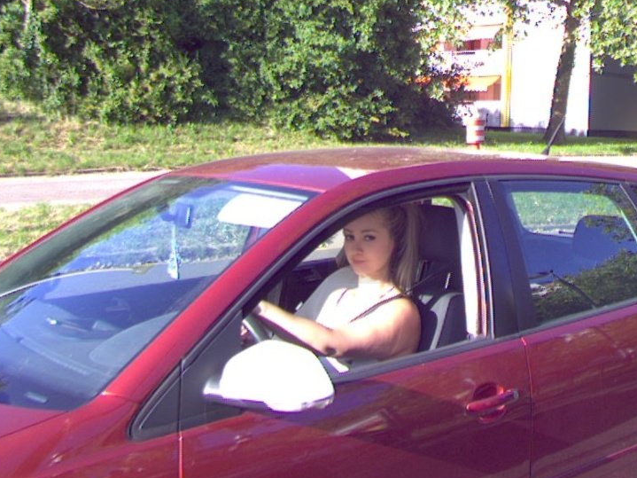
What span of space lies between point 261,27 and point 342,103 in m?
2.82

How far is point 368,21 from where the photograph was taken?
2222cm

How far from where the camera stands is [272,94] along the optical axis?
22.1m

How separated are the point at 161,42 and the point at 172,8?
904mm

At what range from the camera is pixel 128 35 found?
20.5 m

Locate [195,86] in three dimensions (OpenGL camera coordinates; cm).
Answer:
(-296, 357, -2145)

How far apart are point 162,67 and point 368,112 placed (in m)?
5.31

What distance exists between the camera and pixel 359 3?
2215 cm

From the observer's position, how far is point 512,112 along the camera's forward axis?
155ft

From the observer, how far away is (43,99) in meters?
19.4

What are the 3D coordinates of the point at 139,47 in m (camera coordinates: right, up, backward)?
(-4.15, 4.30, -20.60)

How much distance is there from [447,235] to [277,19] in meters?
18.9

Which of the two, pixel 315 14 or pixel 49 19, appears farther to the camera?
pixel 315 14

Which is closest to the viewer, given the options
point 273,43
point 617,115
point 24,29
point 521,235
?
point 521,235

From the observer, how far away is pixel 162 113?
20.6 m

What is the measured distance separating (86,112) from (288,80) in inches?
197

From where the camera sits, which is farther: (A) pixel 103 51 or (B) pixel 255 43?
(B) pixel 255 43

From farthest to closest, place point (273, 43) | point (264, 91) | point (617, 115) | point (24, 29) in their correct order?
point (617, 115) > point (264, 91) > point (273, 43) > point (24, 29)

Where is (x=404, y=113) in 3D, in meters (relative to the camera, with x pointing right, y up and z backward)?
(2.31, 3.24, -23.40)

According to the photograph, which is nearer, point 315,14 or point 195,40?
point 315,14

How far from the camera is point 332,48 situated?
70.9 ft

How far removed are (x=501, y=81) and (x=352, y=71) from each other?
94.8 ft

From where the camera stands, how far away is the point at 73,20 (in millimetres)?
20000
